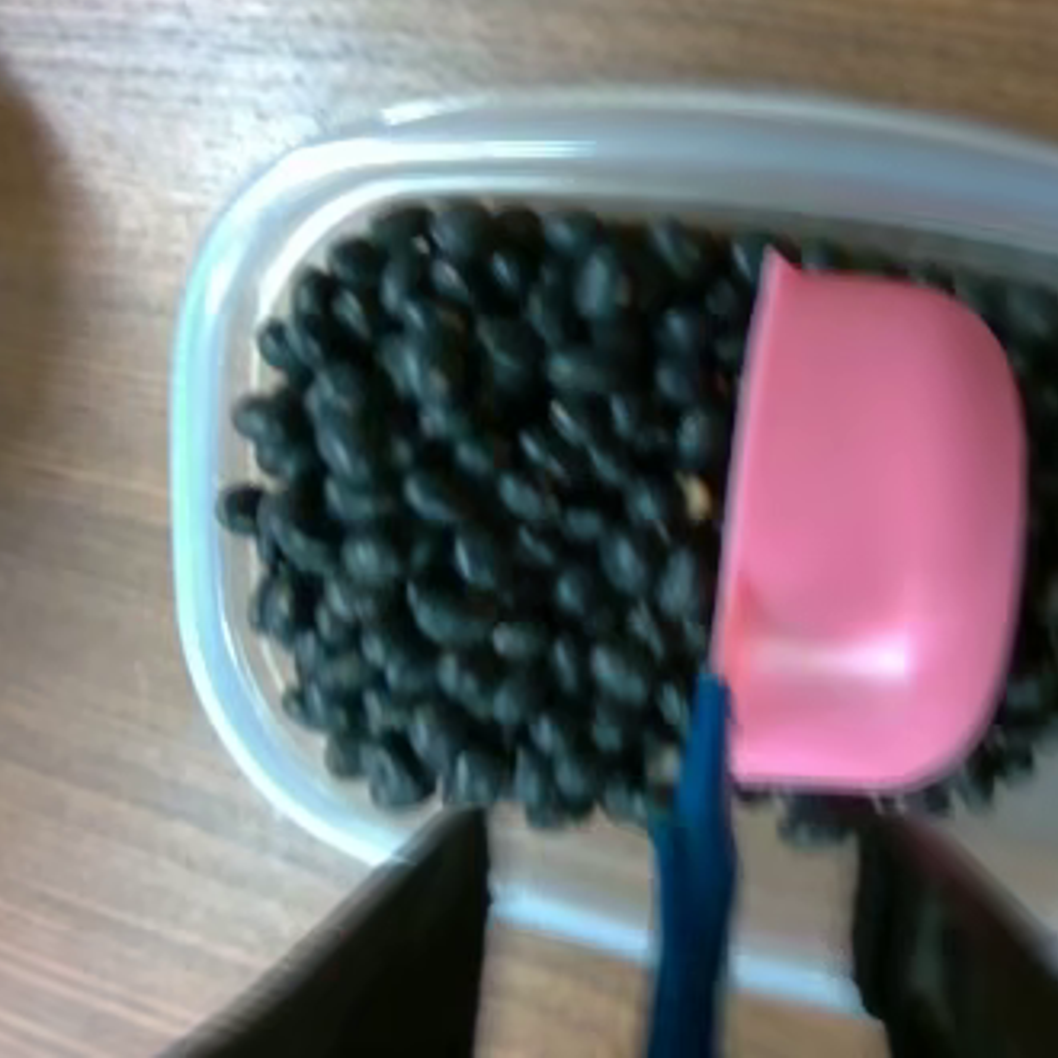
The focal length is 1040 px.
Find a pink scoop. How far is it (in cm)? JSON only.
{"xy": [880, 434], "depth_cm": 12.9}
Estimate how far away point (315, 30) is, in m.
0.222
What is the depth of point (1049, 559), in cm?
16.0
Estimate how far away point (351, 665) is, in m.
0.160
